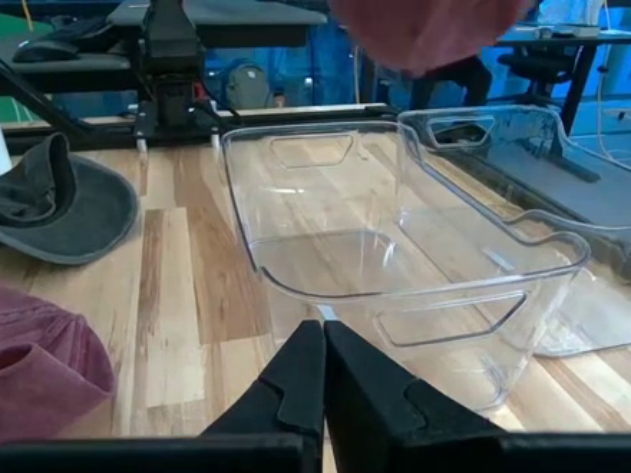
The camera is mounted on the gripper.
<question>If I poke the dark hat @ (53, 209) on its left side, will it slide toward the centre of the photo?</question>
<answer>yes</answer>
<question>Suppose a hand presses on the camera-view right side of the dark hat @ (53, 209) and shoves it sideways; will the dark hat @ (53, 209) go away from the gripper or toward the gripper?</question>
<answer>away from the gripper</answer>
